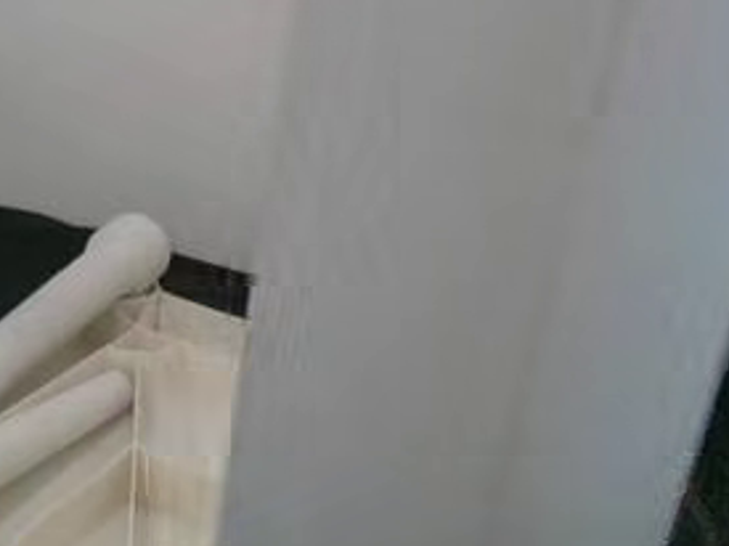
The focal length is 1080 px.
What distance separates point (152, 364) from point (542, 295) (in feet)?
1.78

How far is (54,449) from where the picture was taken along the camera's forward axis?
0.52m

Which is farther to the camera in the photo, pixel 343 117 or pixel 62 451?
pixel 62 451

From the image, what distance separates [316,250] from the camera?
0.07 meters

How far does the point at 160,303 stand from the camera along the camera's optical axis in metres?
0.63

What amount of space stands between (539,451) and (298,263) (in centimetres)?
2.0

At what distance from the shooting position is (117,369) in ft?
1.89

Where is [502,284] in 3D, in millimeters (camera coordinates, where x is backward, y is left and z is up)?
(-66, -8, -1)

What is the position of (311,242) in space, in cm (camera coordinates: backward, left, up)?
(-7.0, 0.4, 0.2)

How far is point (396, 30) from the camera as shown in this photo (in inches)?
2.48

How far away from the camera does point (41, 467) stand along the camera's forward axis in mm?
509

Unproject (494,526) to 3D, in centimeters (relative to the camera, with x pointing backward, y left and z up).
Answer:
(-7.1, -0.8, -1.7)

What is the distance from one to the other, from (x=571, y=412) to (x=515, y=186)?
0.01m

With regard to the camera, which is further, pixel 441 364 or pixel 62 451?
pixel 62 451

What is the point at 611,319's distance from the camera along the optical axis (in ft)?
0.22

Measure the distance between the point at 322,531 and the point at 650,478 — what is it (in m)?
0.02

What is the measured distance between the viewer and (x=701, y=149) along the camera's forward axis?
6.5 centimetres

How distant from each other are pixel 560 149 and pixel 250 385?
2.8 cm

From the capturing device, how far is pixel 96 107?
2.587 ft

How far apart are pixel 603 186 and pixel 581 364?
1.2 centimetres
